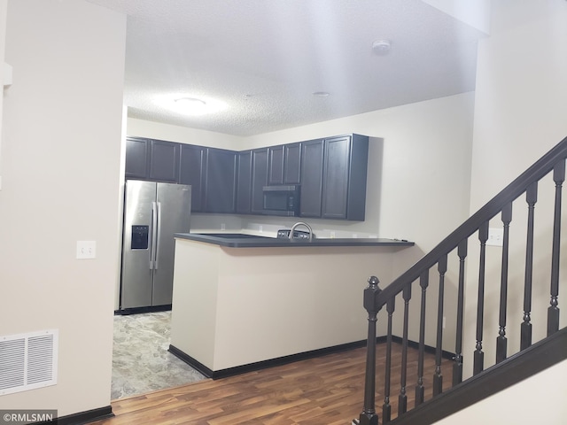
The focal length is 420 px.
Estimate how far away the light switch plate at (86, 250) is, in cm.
259.6
